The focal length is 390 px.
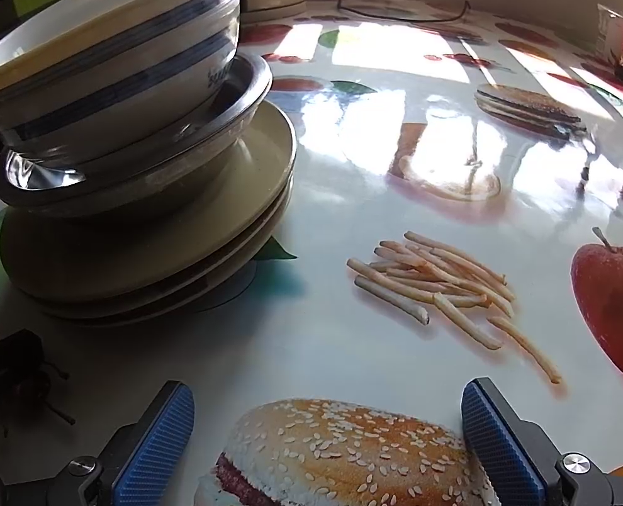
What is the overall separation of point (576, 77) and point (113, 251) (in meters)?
0.449

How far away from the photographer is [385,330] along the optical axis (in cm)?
13.3

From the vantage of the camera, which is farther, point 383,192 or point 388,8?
point 388,8

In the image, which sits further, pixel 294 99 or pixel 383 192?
pixel 294 99

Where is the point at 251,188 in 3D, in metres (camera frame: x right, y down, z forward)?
(-0.022, -0.024, 0.142)

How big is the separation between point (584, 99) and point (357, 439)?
36.1 cm

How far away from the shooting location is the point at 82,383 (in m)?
0.123

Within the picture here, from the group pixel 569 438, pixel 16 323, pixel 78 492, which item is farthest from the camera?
pixel 16 323

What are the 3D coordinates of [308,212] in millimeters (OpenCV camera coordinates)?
(-1, -19, 177)

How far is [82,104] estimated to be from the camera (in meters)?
0.091

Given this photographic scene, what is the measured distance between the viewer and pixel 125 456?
74 mm

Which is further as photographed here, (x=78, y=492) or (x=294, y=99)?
(x=294, y=99)

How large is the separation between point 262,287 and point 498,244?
10.3cm

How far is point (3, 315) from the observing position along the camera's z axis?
14.6cm

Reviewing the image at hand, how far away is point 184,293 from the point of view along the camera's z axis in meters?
0.129

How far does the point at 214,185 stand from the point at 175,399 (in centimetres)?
8.2

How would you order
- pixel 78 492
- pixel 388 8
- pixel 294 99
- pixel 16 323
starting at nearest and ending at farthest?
pixel 78 492 < pixel 16 323 < pixel 294 99 < pixel 388 8

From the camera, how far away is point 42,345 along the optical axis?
0.133 metres

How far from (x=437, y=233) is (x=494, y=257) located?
0.027m

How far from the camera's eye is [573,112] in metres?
0.253

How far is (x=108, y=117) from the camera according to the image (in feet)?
0.322

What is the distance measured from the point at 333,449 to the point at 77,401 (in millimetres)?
96

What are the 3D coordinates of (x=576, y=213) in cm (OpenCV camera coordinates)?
(14.0, -2.3, 17.0)
